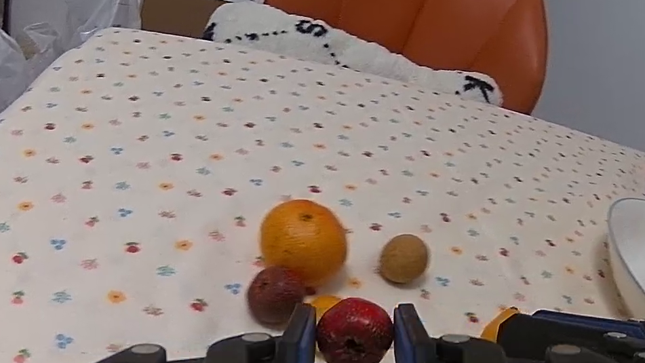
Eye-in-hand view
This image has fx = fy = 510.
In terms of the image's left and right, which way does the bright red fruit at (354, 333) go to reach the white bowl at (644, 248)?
right
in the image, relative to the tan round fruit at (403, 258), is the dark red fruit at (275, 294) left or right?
left
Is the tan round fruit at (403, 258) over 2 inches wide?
nope
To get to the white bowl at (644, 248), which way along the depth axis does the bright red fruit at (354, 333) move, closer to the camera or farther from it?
farther
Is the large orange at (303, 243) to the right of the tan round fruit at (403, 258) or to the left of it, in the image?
left
